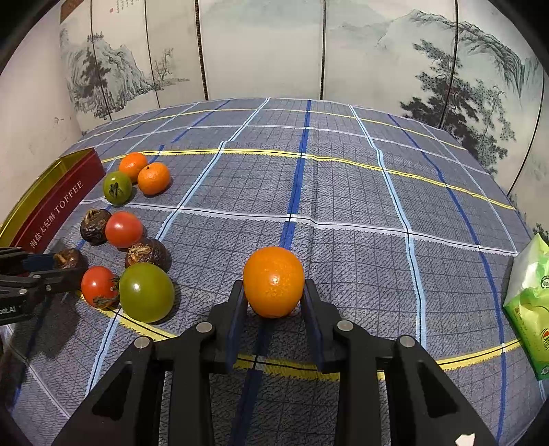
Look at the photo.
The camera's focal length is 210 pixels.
If the picture were rotated 90 degrees to the left, would the orange fruit located at 273,273 sit below or above the green tomato located at 145,288?
(a) above
(b) below
Answer: a
From the camera's view, can you rule out the small orange located at 134,161 being to the left of the orange fruit located at 273,273?
(a) no
(b) yes
Answer: a
Working up from the photo's lower edge, would the small orange located at 134,161 be met sooner than the green tomato located at 145,288?
(a) no
(b) yes
Answer: a
If the camera's view of one object were obstructed by the other after lining them up, which would be getting obstructed, the green tomato located at 145,288 or the small orange located at 134,161?
(a) the small orange
(b) the green tomato
Answer: a
If the items were numbered upward starting from the bottom of the picture, which of the green tomato located at 145,288 or the small orange located at 134,161 gets the smaller number?
(a) the green tomato
(b) the small orange
Answer: a
